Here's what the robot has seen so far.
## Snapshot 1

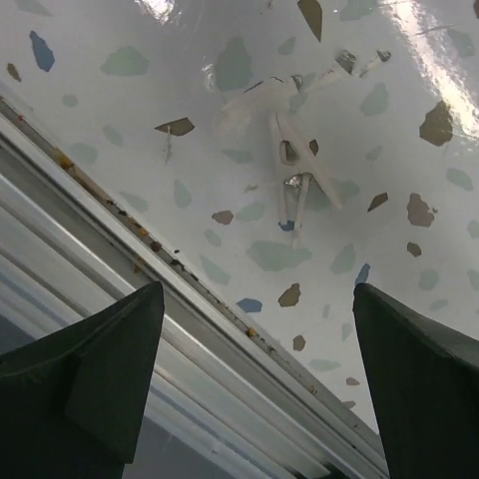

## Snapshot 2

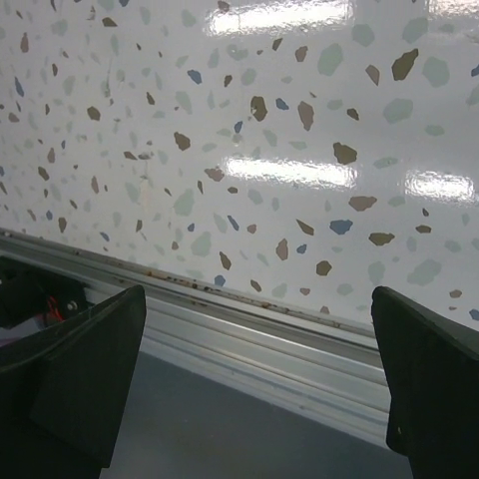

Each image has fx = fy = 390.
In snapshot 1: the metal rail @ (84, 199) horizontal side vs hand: left
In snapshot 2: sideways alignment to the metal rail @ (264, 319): 0.4 centimeters right
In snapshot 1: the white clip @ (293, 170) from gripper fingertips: 7.1 centimeters
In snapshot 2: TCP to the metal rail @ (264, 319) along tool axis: 11.2 centimeters
